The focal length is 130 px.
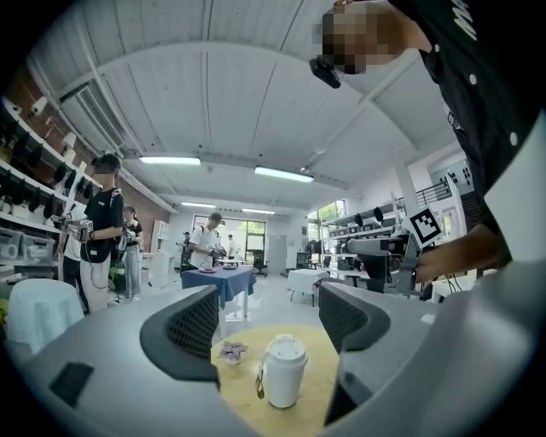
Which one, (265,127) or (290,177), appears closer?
(265,127)

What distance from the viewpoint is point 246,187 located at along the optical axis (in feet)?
12.446

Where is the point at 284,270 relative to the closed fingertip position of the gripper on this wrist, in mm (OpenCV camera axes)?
(559, 2353, 5829)

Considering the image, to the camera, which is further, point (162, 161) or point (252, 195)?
point (252, 195)

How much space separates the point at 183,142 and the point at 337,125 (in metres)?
2.694

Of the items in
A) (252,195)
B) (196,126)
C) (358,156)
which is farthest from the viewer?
(252,195)

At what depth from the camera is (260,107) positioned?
1436 mm

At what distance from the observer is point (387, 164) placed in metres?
2.241

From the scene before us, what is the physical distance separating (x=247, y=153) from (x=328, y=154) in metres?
1.620

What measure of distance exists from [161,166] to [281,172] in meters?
2.960

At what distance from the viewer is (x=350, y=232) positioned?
9.219 feet

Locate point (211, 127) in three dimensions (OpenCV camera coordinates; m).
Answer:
(-0.994, -1.497, 1.719)

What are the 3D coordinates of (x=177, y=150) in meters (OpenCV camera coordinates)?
(-1.942, -1.424, 2.120)

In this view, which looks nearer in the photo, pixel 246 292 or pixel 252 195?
pixel 246 292

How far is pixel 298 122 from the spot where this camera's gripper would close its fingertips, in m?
2.211

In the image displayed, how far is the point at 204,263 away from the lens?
5.905 ft

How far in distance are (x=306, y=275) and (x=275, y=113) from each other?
2.871 metres

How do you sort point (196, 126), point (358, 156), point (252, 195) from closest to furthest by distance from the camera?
point (196, 126)
point (358, 156)
point (252, 195)

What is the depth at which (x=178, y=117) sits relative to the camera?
4.647 ft

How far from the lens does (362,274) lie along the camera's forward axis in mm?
2005

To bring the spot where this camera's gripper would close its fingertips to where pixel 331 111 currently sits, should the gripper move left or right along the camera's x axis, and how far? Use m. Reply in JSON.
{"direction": "right", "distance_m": 0.813}

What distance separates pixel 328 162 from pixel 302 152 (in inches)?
26.93

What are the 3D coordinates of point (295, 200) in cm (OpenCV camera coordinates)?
(84.6, -72.9, 469.3)

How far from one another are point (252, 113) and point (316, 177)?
2.140m

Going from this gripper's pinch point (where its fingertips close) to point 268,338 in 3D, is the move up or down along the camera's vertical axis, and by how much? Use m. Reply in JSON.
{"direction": "down", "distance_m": 0.485}

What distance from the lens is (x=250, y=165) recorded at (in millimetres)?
2567

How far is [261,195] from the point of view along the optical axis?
4.366 meters
